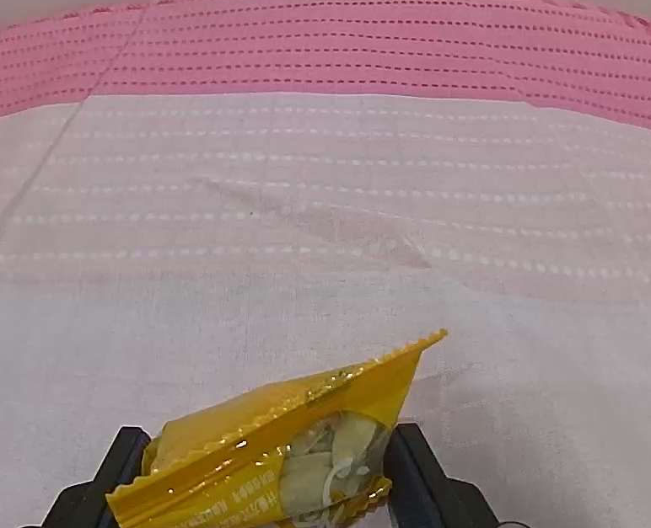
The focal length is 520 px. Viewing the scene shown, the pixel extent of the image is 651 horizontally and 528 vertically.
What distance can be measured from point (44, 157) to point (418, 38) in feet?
0.701

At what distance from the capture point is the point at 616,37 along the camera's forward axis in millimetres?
302

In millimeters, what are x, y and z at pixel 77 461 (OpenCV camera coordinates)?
(-60, 48, 110)

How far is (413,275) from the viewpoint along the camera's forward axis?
6.17 inches

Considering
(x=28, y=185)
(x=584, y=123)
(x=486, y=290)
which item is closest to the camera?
(x=486, y=290)

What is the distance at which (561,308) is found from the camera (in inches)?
5.88

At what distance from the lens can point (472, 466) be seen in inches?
4.49

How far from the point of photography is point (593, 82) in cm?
26.8

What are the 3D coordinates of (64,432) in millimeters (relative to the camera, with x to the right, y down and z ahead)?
(-66, 43, 116)

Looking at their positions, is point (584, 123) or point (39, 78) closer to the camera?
point (584, 123)

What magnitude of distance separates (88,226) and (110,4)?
0.253 m

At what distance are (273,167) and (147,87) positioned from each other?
10.2cm

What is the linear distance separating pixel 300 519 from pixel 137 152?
16.3cm

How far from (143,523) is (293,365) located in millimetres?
62

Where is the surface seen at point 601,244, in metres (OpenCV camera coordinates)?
(0.101, -0.009, 0.171)

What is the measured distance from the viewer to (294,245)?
0.165 meters

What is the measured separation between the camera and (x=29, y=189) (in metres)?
0.188

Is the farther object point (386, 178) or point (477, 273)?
point (386, 178)

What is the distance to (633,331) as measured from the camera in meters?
0.144

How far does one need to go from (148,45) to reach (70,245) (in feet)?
0.554

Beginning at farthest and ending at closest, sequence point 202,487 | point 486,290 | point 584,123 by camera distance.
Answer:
point 584,123 → point 486,290 → point 202,487

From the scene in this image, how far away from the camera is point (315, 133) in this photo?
0.694 ft

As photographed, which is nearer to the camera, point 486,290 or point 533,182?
point 486,290
